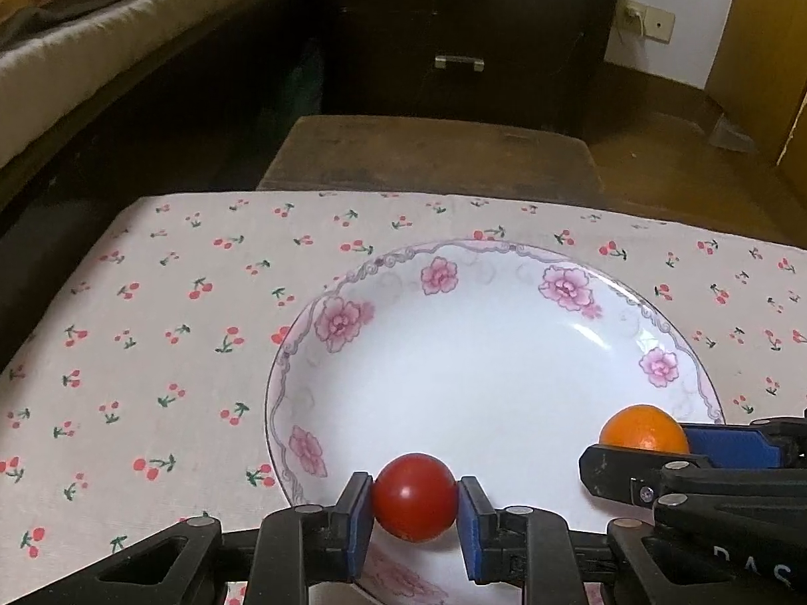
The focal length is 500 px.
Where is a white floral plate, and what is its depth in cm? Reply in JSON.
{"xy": [492, 358], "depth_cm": 22.9}
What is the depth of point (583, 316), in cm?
23.7
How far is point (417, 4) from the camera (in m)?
0.714
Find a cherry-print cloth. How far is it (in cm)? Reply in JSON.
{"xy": [123, 421], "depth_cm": 19.7}
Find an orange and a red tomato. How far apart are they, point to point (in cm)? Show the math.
Orange: pixel (644, 427), depth ≈ 16.4 cm
Red tomato: pixel (415, 490), depth ≈ 14.2 cm
Offset in the image plane ≈ 8.3 cm
Depth offset = 16.4 - 14.2 = 2.2 cm
Straight-line distance = sqrt(offset in the image plane^2 + depth offset^2) = sqrt(8.3^2 + 2.2^2) = 8.6 cm
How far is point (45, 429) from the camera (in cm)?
18.7
